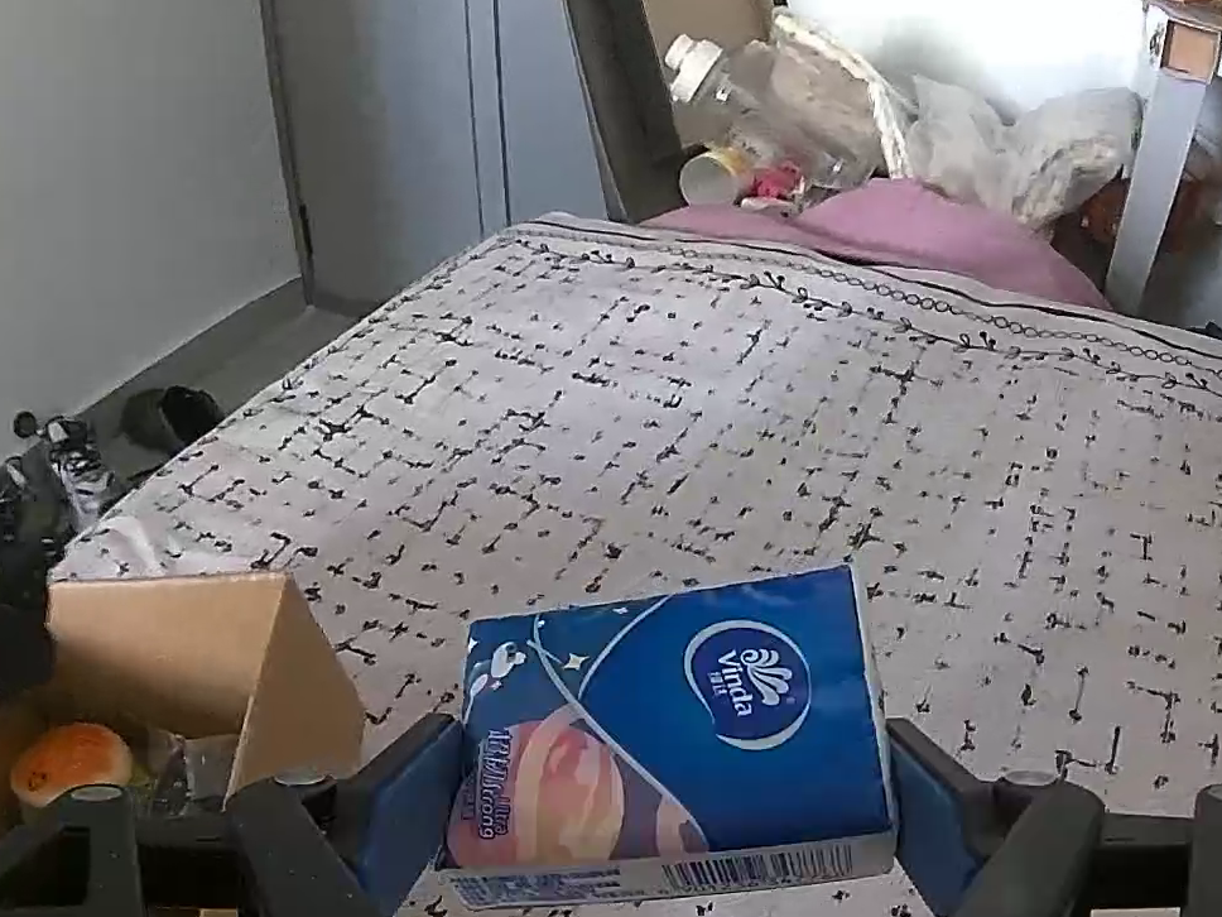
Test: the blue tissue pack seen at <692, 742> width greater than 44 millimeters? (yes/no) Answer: yes
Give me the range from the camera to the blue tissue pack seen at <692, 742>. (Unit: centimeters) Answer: approx. 12.6 centimeters
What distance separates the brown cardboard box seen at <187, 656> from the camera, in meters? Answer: approx. 0.311 meters
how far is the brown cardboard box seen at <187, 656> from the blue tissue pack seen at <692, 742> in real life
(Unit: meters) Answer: approx. 0.259 meters
